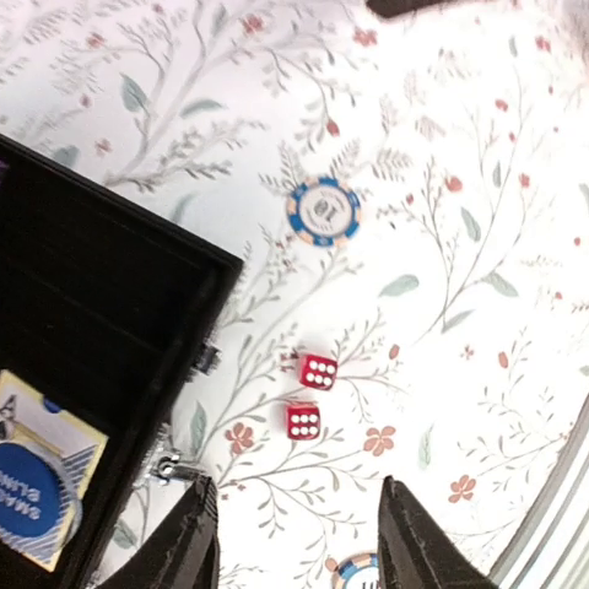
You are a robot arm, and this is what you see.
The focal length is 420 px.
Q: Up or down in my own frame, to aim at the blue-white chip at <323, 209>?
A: Up.
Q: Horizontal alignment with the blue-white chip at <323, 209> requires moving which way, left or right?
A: Right.
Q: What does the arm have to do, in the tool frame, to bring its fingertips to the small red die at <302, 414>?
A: Right: 0.2 centimetres / down: 5.1 centimetres / forward: 8.7 centimetres.
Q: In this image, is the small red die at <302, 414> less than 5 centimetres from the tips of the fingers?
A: No.
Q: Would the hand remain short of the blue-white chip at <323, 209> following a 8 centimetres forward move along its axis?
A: Yes.
